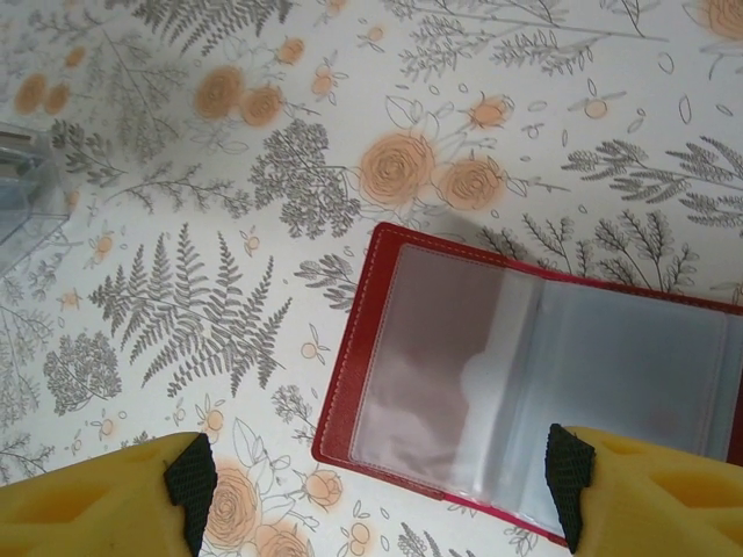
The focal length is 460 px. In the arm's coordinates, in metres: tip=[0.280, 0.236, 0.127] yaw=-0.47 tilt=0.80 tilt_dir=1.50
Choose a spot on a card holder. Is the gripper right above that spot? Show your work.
Card holder: pixel (511, 370)
Going straight down, the gripper lands at: (472, 430)
Gap right in the picture ~ 0.018 m
Gap up in the picture ~ 0.022 m
Picture right, in the arm's axes = (cos(yaw), sin(yaw)) = (cos(-0.47), sin(-0.47)) = (0.892, -0.453)
Picture up, in the arm's axes = (-sin(yaw), cos(yaw)) = (0.453, 0.892)
Move = gap right * picture right + gap up * picture up = 0.018 * (0.892, -0.453) + 0.022 * (0.453, 0.892) = (0.026, 0.011) m
Goal = tip + move = (0.280, 0.236) + (0.026, 0.011) = (0.306, 0.247) m
Distance to move = sqrt(0.026**2 + 0.011**2) = 0.028 m
Lined up (within 0.02 m)? 0.028 >= 0.02, so no
